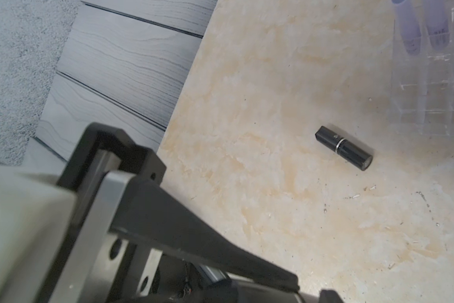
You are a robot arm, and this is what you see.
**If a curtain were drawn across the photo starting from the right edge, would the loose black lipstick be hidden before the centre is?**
Yes.

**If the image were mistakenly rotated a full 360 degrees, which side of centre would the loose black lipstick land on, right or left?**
Right.

